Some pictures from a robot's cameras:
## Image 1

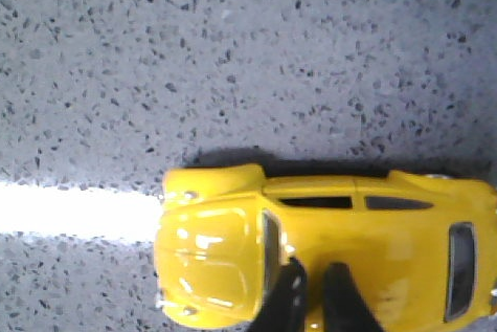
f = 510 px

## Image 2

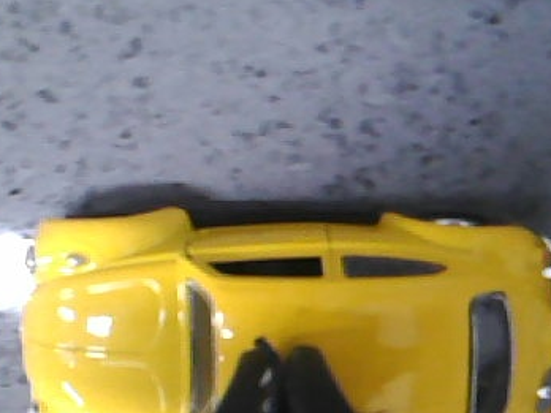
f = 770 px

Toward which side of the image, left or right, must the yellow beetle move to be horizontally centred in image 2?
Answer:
Left
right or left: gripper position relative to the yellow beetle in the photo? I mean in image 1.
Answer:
Left
